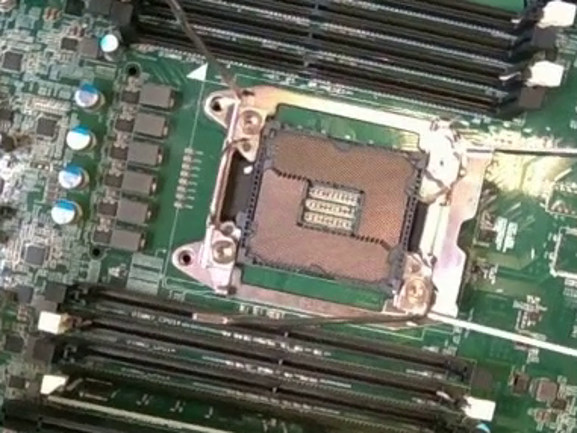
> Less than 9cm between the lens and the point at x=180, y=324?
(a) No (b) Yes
a
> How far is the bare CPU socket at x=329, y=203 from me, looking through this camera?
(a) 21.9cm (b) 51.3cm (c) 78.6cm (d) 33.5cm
a
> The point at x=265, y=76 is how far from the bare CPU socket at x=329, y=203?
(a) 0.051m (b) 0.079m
a
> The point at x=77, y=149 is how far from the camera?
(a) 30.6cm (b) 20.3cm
b
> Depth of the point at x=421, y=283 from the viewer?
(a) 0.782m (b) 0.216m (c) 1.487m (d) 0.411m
b
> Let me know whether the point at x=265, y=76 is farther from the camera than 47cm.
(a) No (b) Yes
a
